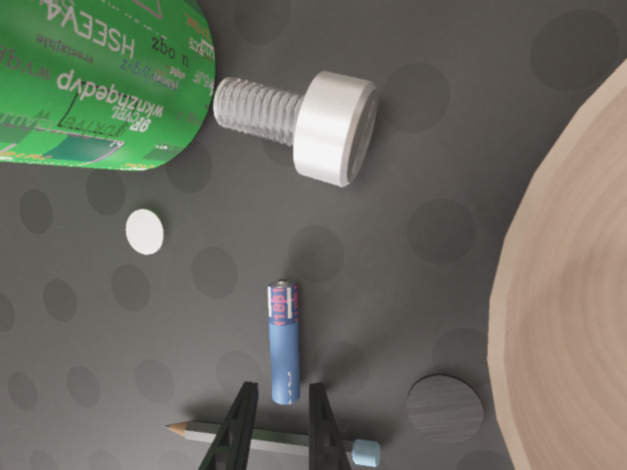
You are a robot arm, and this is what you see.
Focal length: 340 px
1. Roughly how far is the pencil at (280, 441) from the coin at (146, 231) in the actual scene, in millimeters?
Around 99 mm
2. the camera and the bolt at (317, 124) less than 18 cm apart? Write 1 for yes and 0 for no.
1
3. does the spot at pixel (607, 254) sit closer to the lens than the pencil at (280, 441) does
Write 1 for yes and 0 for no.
1
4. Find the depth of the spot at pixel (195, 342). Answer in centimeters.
Around 14.5 cm
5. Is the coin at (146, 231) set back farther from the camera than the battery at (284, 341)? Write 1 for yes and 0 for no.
1
